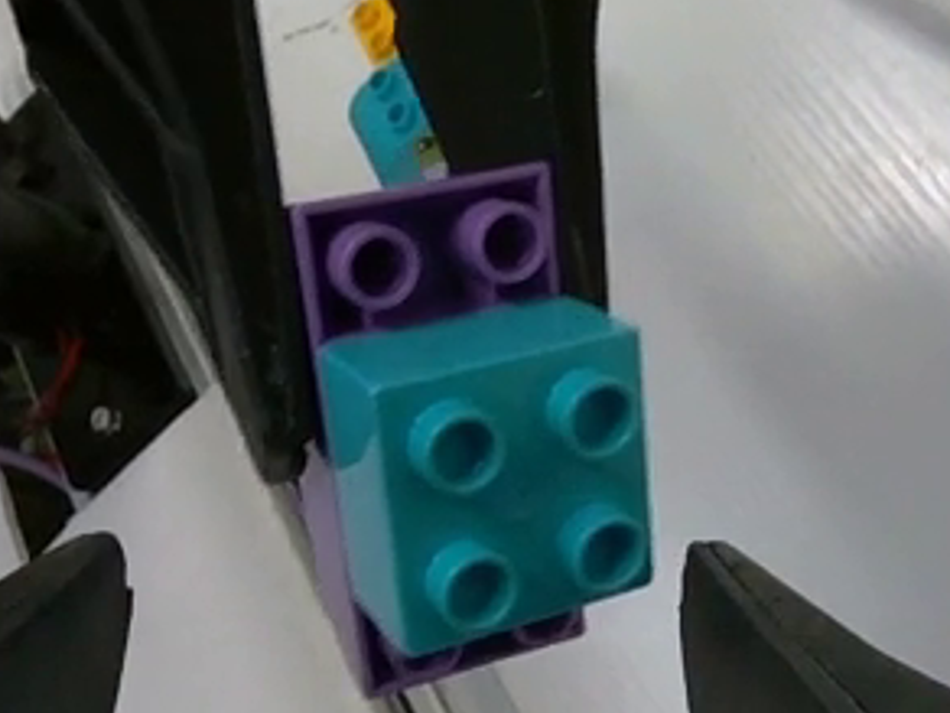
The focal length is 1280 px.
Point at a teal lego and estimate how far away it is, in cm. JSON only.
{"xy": [479, 428], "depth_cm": 13.1}
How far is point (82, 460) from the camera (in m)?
0.535
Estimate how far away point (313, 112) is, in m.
0.517
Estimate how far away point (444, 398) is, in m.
0.131
